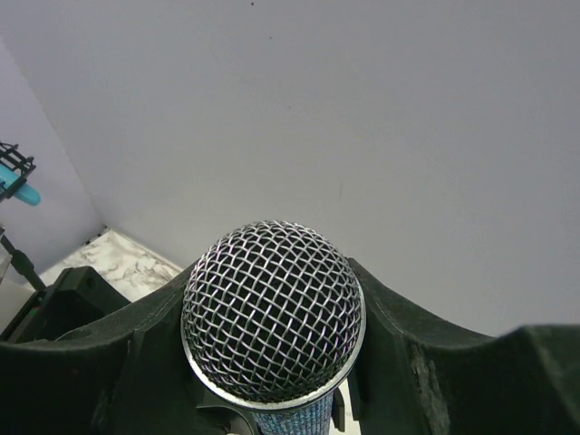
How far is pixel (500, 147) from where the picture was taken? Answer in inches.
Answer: Pixel (500, 147) has a depth from the camera of 9.9 in.
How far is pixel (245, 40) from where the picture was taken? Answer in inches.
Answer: Pixel (245, 40) has a depth from the camera of 13.0 in.
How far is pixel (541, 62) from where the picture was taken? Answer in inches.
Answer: Pixel (541, 62) has a depth from the camera of 8.4 in.
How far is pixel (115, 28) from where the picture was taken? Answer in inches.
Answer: Pixel (115, 28) has a depth from the camera of 16.9 in.
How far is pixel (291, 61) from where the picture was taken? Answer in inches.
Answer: Pixel (291, 61) has a depth from the camera of 12.4 in.
